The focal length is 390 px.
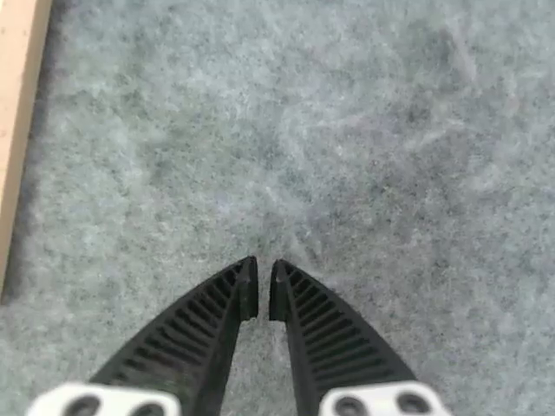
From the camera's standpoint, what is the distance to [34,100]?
0.12 metres

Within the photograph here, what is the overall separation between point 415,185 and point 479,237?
31mm

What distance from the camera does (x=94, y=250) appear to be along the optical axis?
0.13 metres

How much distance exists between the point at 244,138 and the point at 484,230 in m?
0.10

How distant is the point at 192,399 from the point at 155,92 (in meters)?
0.10

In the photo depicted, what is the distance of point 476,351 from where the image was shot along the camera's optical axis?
0.479 feet

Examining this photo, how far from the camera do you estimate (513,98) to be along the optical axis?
0.487ft

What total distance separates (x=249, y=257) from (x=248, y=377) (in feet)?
0.14

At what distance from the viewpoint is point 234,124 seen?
0.14 meters

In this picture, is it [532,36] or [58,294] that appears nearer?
[58,294]

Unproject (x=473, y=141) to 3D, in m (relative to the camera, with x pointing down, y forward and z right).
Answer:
(-0.023, 0.147, 0.074)

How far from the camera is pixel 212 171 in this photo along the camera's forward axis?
0.13 meters

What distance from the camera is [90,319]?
0.13 metres

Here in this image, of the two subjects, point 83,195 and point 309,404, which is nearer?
point 309,404

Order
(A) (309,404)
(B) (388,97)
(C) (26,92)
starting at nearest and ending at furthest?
1. (A) (309,404)
2. (C) (26,92)
3. (B) (388,97)

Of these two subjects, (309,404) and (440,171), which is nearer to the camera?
(309,404)

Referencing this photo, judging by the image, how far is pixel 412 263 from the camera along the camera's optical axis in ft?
0.47

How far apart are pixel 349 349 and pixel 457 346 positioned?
0.08m

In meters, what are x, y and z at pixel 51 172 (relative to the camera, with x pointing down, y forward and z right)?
(-0.010, 0.128, -0.072)

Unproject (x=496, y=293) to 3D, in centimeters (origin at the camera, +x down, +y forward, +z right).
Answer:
(3.3, 14.7, 8.3)

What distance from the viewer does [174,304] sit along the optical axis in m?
0.10

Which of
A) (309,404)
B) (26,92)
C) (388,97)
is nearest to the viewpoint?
(309,404)

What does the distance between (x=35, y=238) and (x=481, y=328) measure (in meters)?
0.16
